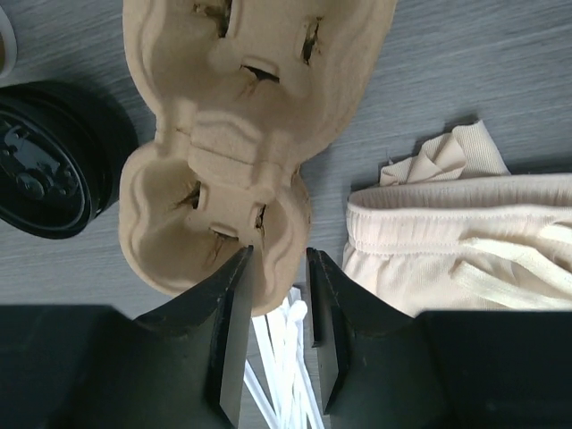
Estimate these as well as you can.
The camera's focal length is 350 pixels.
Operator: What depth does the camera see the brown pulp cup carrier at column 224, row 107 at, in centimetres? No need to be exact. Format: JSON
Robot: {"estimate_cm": 16}
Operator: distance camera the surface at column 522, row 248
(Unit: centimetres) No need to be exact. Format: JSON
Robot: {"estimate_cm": 20}
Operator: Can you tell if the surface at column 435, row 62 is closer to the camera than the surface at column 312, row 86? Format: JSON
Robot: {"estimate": false}
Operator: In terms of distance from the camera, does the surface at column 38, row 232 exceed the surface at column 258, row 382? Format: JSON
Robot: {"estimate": false}
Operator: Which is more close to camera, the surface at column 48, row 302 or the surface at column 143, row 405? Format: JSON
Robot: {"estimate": "surface at column 143, row 405"}
